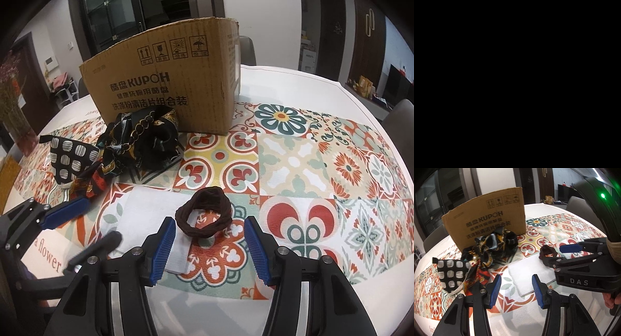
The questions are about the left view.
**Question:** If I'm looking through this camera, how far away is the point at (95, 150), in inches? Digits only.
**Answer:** 7.7

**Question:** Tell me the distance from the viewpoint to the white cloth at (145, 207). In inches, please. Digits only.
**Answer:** 6.2

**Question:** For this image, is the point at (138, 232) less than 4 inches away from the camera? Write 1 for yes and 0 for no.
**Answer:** 0

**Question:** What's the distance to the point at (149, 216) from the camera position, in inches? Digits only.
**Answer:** 5.9

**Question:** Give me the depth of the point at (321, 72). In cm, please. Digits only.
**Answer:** 199.0

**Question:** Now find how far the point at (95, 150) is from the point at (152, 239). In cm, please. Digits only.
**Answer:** 19.4

